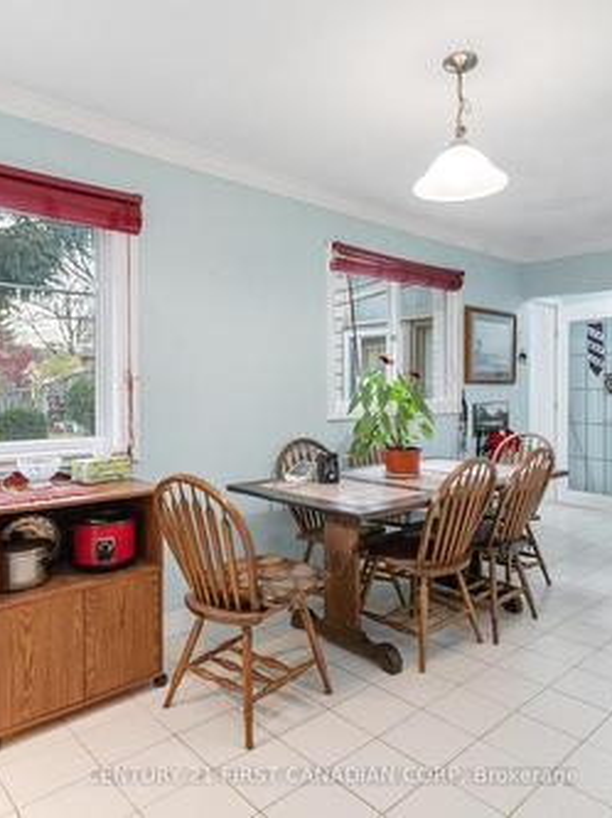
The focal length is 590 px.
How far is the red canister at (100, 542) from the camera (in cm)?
228.1
